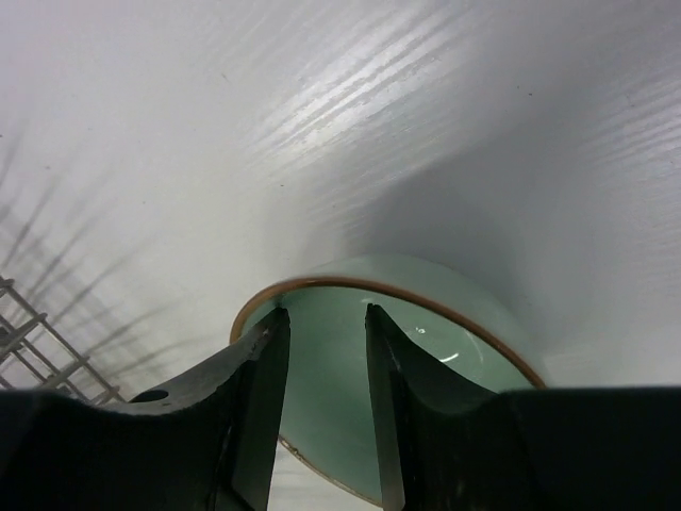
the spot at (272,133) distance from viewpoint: 168mm.
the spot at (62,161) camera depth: 237mm.
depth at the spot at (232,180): 192mm.
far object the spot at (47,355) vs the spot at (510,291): The spot at (47,355).
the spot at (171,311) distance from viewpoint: 284mm.
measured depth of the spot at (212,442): 60mm.
